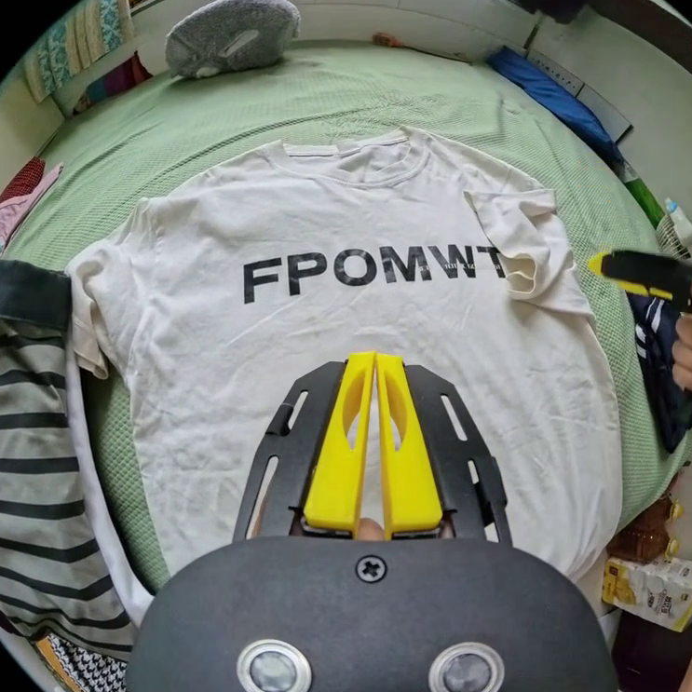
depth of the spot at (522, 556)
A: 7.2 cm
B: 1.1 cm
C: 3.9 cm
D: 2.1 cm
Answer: C
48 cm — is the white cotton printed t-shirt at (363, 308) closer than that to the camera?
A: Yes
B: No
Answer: A
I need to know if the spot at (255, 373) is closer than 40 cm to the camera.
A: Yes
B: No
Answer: A
